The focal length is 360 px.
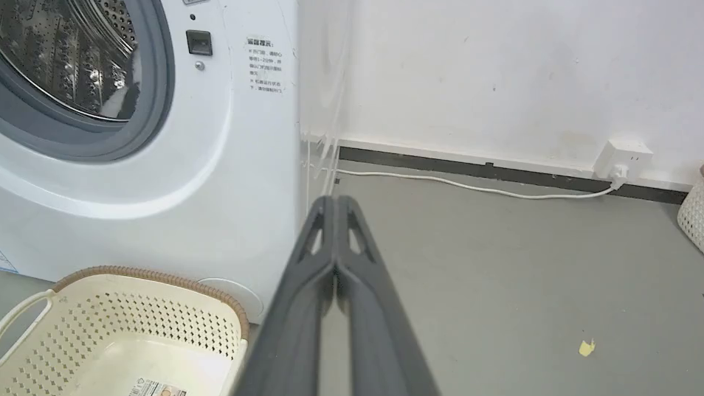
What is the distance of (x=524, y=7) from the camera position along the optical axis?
0.723 m

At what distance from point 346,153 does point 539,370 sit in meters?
0.627

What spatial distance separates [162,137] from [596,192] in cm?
101.7

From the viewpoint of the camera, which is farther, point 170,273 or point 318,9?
point 170,273

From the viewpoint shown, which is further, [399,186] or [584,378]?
[399,186]

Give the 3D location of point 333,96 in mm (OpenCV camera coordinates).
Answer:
(-32, -169, 589)

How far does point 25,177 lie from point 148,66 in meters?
0.303

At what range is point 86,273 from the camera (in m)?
0.490

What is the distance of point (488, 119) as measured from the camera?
88.0 centimetres

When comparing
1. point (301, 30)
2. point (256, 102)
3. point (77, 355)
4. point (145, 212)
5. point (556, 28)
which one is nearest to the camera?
point (301, 30)

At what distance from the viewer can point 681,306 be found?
2.443ft

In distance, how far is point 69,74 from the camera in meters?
0.530

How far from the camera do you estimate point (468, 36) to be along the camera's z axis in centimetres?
76.6

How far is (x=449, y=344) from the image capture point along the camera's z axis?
0.640 m

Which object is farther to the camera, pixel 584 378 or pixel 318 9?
pixel 584 378

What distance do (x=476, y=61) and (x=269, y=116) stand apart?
619mm

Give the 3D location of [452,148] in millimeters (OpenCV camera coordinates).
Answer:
(254, -128, 937)

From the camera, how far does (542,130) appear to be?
0.887 m

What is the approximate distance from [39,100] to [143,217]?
0.762ft

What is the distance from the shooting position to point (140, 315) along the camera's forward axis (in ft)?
1.811

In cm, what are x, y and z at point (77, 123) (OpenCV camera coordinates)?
(-38.6, -10.5, 47.2)

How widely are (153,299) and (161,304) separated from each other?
0.047 feet

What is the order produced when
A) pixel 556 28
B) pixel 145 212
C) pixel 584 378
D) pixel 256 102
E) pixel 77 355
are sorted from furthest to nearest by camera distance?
pixel 556 28
pixel 584 378
pixel 77 355
pixel 145 212
pixel 256 102
